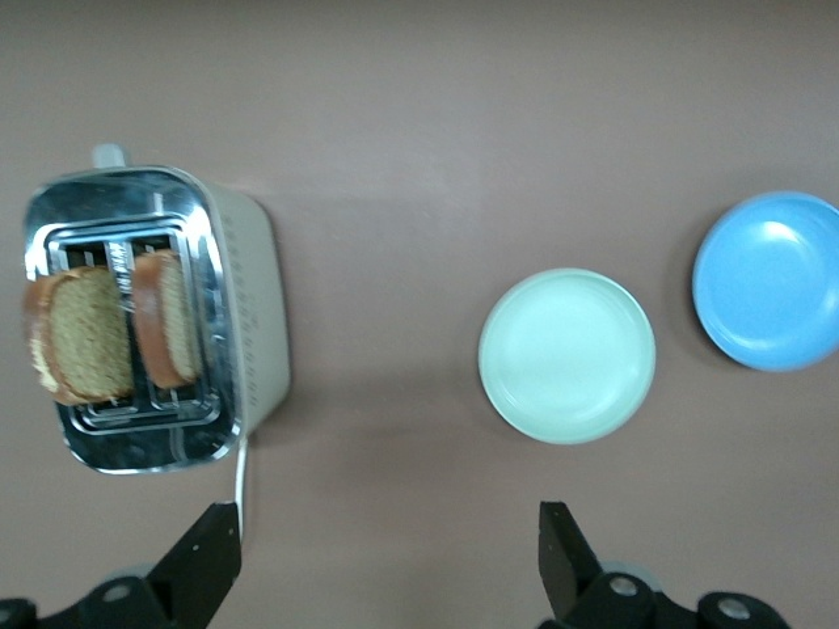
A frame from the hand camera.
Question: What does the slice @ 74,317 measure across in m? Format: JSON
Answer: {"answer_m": 0.076}

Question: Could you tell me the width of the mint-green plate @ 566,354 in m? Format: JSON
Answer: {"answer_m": 0.202}

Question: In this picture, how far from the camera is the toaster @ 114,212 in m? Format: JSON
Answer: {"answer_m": 0.391}

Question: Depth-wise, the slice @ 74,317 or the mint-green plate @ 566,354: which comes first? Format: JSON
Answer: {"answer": "slice"}

